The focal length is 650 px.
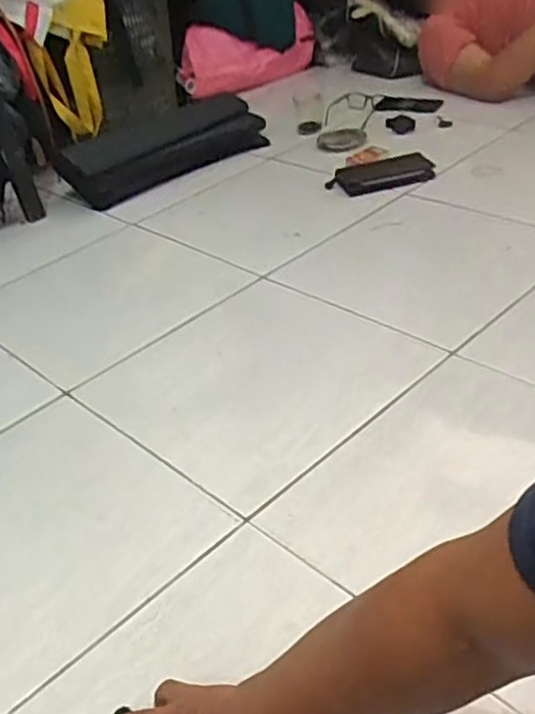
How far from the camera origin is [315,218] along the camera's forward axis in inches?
52.92

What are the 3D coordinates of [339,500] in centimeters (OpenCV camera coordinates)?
(8.3, 16.5, 72.0)

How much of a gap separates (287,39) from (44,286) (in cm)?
110.1

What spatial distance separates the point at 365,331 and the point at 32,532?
0.540 meters

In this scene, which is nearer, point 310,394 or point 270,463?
point 270,463

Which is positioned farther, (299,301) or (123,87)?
(123,87)

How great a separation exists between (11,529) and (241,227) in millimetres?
770

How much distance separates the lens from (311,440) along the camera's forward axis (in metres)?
0.821

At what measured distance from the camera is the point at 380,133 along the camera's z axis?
160.0cm

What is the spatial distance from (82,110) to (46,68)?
5.40 inches

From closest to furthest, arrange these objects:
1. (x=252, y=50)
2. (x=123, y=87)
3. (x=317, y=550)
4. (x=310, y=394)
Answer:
(x=317, y=550) < (x=310, y=394) < (x=123, y=87) < (x=252, y=50)

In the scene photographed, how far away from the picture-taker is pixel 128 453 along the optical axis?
84.5 cm

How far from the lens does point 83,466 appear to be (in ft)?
2.781

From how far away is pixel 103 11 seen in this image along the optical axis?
1.562 metres

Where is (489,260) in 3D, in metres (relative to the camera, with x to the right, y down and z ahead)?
(0.402, -0.165, 1.195)

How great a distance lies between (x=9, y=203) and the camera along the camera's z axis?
4.738 ft

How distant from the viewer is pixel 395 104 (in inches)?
70.87

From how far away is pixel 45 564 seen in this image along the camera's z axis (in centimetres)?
72.5

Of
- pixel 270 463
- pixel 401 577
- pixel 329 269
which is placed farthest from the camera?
pixel 329 269

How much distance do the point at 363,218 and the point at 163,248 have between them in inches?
15.29

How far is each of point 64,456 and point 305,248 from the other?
0.599 m

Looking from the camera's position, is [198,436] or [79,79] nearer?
[198,436]

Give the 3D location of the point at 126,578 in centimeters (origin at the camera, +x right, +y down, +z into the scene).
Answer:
(-15.0, 24.0, 68.5)
